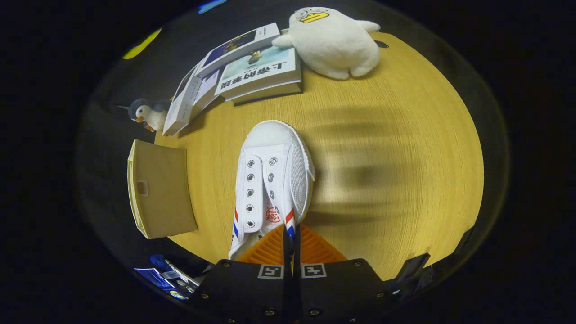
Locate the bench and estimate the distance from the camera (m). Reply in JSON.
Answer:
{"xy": [405, 180], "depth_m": 0.184}

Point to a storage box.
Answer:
[160, 188]

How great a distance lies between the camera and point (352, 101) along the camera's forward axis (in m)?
0.220

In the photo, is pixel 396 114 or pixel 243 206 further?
pixel 396 114

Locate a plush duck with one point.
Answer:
(333,42)

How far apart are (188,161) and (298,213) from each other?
1.268 ft

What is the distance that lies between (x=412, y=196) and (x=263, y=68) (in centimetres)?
35.3

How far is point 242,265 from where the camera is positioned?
0.209ft

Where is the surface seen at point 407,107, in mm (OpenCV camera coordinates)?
(208, -126, 185)

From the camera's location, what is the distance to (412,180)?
180 millimetres

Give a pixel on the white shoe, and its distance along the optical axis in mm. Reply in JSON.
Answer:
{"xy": [269, 180], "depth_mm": 138}

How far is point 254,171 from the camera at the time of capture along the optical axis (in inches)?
5.71

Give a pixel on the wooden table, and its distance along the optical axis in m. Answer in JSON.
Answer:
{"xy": [396, 134], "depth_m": 0.193}

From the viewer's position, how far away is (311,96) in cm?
24.6

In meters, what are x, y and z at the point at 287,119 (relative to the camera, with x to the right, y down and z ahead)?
(-0.010, -0.102, 0.257)

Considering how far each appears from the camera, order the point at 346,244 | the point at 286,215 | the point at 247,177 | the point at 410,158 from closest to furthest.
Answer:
the point at 286,215
the point at 247,177
the point at 410,158
the point at 346,244

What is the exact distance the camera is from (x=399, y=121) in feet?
0.628

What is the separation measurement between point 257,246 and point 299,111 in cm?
24.5

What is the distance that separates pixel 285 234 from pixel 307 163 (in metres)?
0.076

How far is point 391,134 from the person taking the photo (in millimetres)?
196

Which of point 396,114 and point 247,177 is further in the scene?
point 396,114

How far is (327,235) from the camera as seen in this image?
0.217 meters
